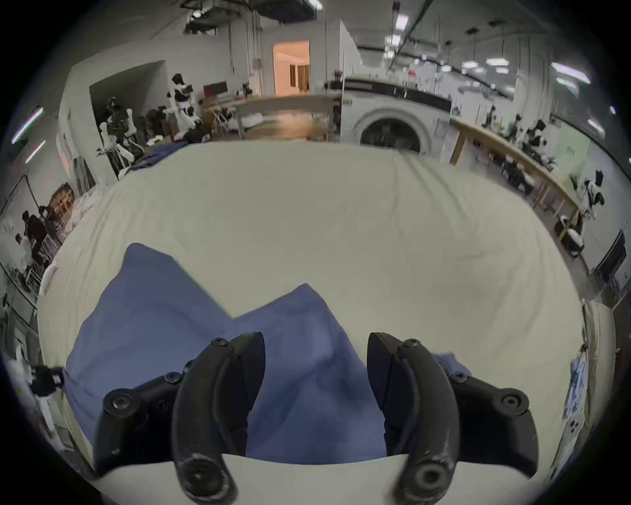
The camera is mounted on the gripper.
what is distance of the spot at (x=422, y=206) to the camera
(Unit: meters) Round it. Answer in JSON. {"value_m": 0.32}
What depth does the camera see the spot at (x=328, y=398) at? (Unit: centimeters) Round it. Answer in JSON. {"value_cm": 13}
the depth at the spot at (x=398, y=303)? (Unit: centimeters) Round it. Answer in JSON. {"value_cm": 20}
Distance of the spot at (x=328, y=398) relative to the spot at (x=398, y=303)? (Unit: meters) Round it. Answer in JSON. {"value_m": 0.13}
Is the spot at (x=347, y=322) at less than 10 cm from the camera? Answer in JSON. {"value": false}
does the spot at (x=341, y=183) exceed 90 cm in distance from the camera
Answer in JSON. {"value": false}
